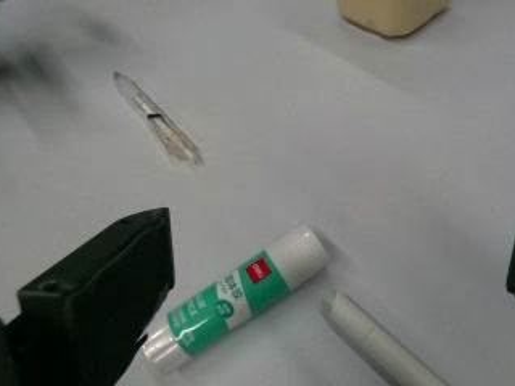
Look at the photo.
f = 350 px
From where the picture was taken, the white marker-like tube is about six inches away.
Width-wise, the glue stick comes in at one inch.
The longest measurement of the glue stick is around four inches.
